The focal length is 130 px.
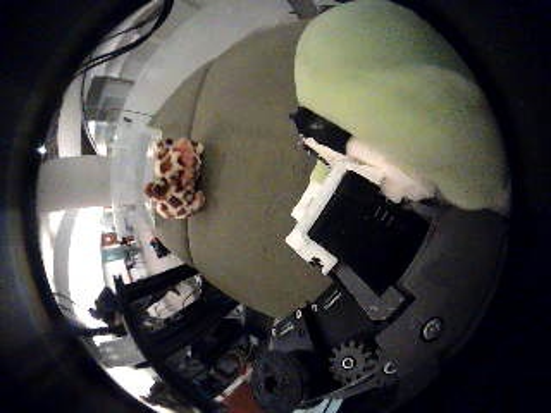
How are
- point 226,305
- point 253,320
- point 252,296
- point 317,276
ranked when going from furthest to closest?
point 226,305 > point 253,320 > point 252,296 > point 317,276

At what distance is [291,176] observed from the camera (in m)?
0.168

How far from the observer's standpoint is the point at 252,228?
0.199 metres

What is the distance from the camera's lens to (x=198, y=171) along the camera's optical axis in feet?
0.752

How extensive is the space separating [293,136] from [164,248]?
2534mm

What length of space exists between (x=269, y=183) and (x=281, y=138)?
66mm

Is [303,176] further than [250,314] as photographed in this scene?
No

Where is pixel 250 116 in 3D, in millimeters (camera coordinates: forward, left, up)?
(192, 39, 147)

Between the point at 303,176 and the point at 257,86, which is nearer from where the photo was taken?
the point at 303,176

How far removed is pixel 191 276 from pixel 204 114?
1.914 ft

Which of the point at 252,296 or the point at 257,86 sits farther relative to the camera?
the point at 252,296

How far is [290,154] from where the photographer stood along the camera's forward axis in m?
0.167

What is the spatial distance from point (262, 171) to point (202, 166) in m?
0.152

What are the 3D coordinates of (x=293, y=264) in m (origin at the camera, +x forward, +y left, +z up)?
(0.174, -0.029, -0.087)

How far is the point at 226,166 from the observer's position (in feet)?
0.708

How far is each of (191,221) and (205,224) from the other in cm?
6.9

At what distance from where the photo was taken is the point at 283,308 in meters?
0.189

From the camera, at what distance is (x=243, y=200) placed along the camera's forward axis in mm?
203

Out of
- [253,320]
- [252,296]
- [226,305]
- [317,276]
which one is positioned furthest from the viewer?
[226,305]

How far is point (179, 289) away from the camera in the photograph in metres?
1.619

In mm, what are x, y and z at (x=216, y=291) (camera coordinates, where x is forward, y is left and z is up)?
(441, 236, -364)

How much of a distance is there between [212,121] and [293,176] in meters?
0.224

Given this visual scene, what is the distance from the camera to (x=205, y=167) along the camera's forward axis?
0.242 m
